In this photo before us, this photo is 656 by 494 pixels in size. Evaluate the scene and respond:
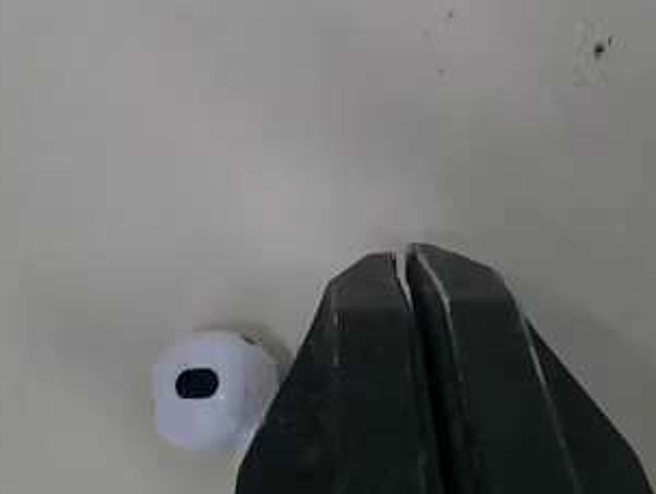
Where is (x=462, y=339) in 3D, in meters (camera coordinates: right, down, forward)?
(0.011, 0.008, 0.073)

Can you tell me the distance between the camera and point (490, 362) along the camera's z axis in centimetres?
7.1

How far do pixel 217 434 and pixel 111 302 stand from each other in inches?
0.95

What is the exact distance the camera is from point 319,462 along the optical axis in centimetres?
6.4

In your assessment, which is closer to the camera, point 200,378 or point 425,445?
point 425,445

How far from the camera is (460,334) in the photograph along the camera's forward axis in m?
0.073

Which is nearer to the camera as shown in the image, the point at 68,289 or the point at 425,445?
the point at 425,445

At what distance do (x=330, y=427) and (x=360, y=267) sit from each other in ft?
0.081

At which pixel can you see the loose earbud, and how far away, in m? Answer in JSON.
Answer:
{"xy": [206, 384], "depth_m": 0.110}

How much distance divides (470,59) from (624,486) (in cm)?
5.5

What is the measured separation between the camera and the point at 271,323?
0.112 meters

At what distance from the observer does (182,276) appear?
0.114 m

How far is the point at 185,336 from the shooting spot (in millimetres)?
113

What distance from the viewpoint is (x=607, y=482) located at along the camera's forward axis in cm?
6.4

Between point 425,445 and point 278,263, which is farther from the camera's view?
point 278,263

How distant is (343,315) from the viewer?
0.255 ft

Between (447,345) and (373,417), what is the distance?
0.41 inches

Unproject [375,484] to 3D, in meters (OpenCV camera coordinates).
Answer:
(0.003, 0.017, 0.062)
